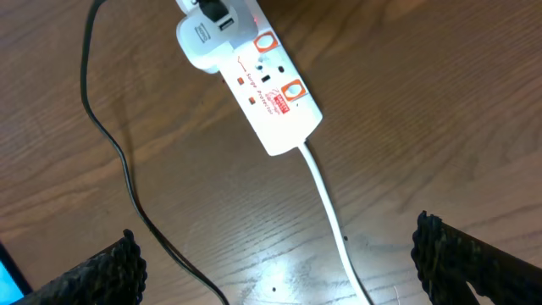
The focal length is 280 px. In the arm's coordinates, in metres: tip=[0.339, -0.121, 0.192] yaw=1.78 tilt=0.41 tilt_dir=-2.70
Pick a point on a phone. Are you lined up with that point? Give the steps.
Phone: at (15, 288)
Spot straight below the gripper: (288, 177)
Gap right in the image ≈ -0.334 m
Gap up in the image ≈ -0.142 m
Image right, in the arm's axes = (cos(yaw), sin(yaw)) = (cos(1.78), sin(1.78)) = (-0.208, 0.978)
Image up, in the arm's axes = (-sin(yaw), cos(yaw)) = (-0.978, -0.208)
Move = gap right × image right + gap up × image up = -0.334 × (-0.208, 0.978) + (-0.142) × (-0.978, -0.208) = (0.208, -0.297) m
Goal = tip + move = (0.339, -0.121) + (0.208, -0.297) = (0.547, -0.418) m
Distance to move = √(0.208² + (-0.297)²) = 0.363 m
Lined up (within 0.02 m)? 0.363 ≥ 0.02, so no
